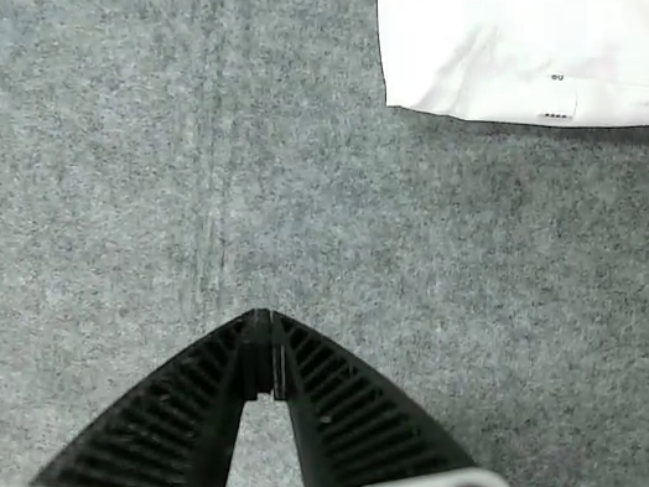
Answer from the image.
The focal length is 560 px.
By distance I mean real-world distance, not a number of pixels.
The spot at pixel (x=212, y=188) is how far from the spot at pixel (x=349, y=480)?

Approximately 170 millimeters.

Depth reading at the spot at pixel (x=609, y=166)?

Approximately 231 millimeters.

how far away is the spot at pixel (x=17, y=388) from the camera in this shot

Approximately 250 millimeters.

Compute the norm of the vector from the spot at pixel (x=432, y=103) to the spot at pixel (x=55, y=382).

Approximately 203 millimeters.

